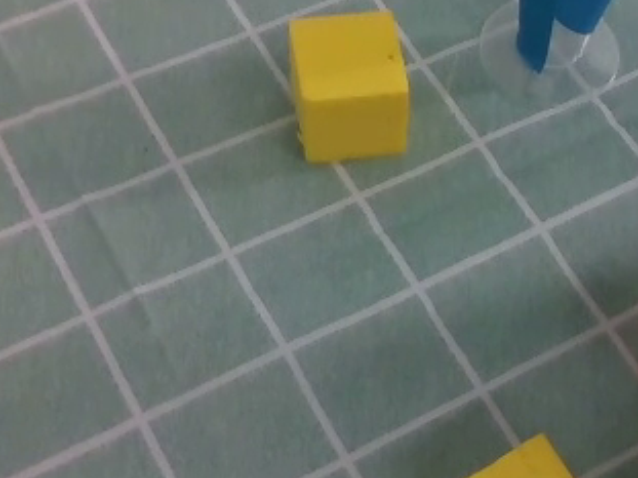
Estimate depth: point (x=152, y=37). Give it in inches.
19.5 in

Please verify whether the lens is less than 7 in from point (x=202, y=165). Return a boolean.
False

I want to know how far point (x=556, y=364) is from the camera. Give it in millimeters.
414 mm

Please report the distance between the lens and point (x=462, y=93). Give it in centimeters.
48.0 cm

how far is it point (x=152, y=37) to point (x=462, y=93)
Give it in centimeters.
12.2 cm

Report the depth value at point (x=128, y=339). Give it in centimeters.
42.1 cm

